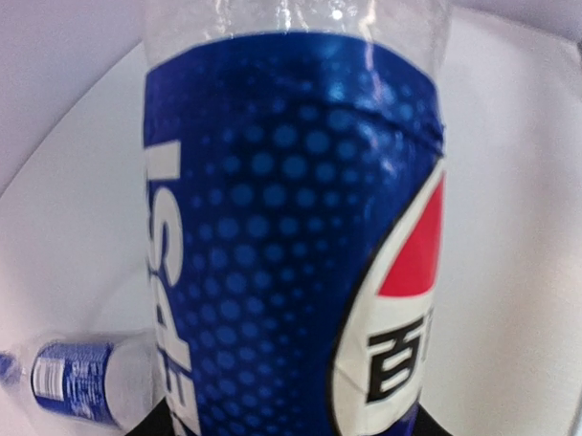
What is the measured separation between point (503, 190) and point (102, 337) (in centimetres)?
35.0

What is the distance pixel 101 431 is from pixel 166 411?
20.6 cm

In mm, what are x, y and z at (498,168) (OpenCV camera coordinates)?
(176, -41, 237)

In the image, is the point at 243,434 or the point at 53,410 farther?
the point at 53,410

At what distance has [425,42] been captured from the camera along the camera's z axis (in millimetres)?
331

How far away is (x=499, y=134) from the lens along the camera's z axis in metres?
0.254

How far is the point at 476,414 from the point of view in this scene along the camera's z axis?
15.5 centimetres

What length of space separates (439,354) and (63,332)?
1.005 feet

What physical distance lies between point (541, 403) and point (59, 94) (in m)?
0.677

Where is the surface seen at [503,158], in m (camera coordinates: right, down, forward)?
(0.186, -0.052, 0.240)

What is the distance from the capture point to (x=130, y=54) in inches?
18.53

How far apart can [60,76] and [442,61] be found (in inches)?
21.62

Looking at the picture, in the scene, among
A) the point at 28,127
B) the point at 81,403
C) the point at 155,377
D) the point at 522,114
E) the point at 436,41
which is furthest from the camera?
the point at 28,127

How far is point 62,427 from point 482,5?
744 mm

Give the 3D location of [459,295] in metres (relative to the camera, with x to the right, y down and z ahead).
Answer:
(0.114, 0.053, 0.195)

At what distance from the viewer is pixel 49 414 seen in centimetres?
19.5

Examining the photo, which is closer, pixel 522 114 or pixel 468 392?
pixel 468 392

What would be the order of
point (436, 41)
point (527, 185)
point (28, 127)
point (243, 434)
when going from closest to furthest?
point (243, 434) → point (527, 185) → point (436, 41) → point (28, 127)

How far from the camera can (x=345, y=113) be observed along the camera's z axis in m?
0.052

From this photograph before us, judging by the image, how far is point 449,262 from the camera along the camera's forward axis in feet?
0.684

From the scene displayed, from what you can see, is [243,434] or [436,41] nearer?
[243,434]

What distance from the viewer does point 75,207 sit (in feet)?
1.008

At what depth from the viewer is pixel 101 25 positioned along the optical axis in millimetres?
418
